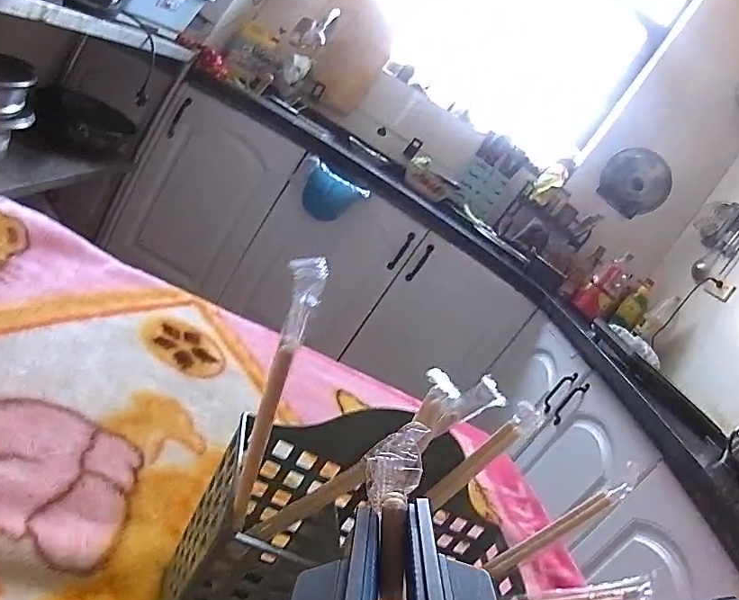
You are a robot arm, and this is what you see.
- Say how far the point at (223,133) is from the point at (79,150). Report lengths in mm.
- 412 mm
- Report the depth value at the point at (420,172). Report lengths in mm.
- 1857 mm
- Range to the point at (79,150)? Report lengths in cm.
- 123.8 cm
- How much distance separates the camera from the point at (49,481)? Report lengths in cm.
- 28.6 cm
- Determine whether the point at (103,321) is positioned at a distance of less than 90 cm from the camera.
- yes
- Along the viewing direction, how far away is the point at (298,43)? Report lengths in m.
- 1.630 m
